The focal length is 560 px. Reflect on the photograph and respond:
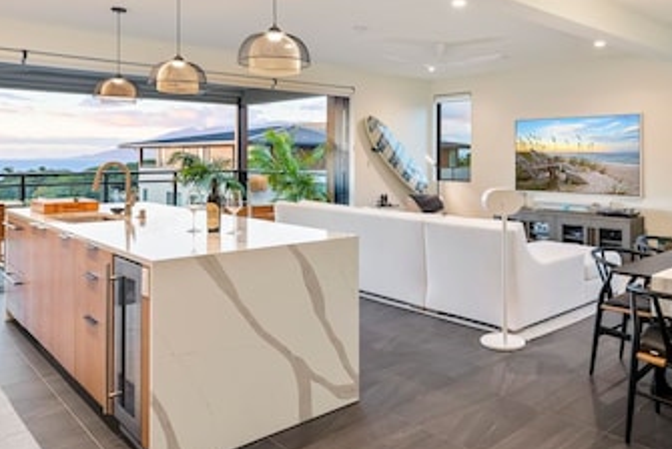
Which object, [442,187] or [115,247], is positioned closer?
[115,247]

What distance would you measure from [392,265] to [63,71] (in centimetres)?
428

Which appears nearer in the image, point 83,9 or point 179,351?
point 179,351

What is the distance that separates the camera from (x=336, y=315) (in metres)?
3.14

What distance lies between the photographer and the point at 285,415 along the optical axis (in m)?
3.00

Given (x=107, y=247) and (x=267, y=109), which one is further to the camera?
(x=267, y=109)

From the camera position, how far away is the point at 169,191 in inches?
318

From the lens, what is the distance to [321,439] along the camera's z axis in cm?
288

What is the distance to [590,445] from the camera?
2655 mm

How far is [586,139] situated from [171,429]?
6318 millimetres

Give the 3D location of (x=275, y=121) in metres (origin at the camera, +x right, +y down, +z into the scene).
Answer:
(-0.85, -1.55, 8.31)

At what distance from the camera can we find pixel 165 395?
2610mm

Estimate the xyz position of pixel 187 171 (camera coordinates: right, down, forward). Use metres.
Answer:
(-1.03, -0.40, 4.10)

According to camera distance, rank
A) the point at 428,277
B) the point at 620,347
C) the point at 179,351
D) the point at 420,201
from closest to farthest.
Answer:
1. the point at 179,351
2. the point at 620,347
3. the point at 428,277
4. the point at 420,201

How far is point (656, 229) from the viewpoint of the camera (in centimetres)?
648

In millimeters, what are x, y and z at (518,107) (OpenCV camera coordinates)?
(2718, -1743, 7890)

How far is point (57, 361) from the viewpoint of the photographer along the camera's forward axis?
385 cm

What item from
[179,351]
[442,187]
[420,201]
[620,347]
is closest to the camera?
[179,351]

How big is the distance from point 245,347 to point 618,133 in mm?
5858

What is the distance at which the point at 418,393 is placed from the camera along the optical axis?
3318 mm

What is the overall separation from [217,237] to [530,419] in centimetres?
194

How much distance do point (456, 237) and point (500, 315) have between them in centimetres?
68

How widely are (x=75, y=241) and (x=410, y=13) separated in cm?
346
